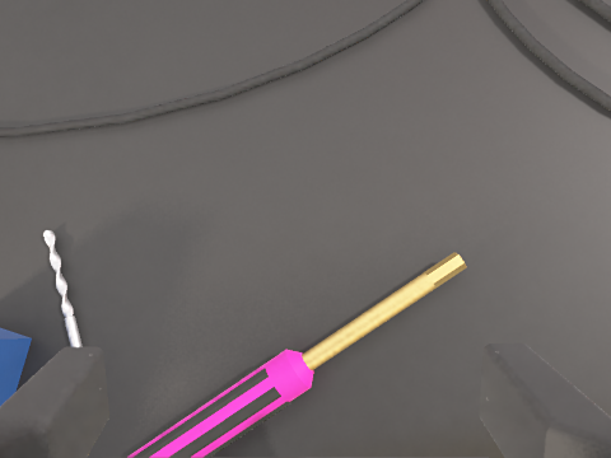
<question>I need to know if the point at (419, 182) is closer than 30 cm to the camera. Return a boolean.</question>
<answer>true</answer>
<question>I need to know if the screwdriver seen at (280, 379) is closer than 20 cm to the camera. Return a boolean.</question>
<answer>true</answer>
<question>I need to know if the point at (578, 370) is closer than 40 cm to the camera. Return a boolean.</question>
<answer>true</answer>
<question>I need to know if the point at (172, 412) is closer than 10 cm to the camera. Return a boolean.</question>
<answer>false</answer>
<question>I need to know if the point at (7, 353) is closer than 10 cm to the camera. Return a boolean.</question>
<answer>false</answer>
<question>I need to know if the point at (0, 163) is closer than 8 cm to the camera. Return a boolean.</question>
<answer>false</answer>
